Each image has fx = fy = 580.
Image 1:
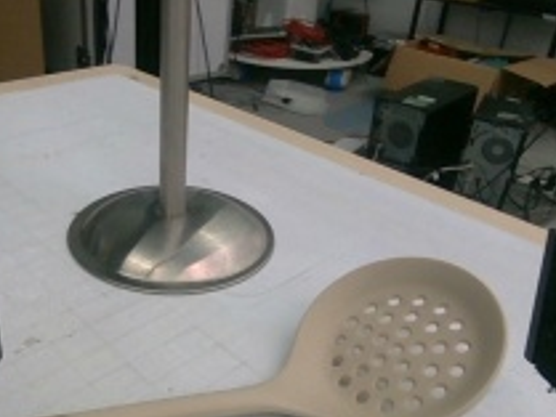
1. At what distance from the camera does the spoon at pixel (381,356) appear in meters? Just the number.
0.30
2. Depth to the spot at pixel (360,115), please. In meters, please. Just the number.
2.74
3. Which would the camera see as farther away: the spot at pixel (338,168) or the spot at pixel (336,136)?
spot at pixel (336,136)
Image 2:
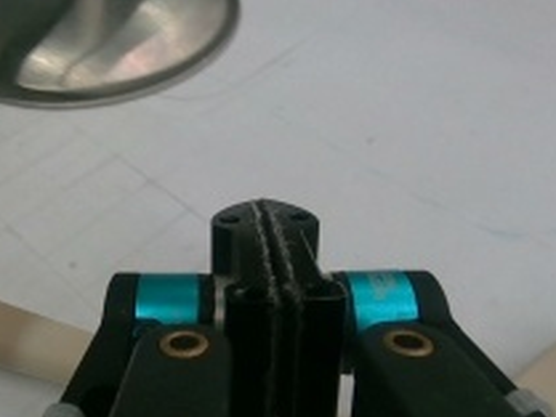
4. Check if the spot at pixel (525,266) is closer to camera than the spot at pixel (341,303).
no
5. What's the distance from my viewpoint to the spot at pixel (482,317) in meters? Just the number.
0.18
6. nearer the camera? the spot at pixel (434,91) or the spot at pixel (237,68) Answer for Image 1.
spot at pixel (434,91)
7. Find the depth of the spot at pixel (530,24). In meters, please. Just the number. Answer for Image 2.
0.29
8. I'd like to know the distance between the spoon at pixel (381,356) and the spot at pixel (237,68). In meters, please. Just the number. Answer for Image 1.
2.89
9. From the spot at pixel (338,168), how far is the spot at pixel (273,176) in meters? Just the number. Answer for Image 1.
0.07
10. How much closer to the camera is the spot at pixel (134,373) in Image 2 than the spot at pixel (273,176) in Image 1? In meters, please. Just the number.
0.46
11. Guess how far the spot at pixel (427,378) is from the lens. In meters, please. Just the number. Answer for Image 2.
0.06
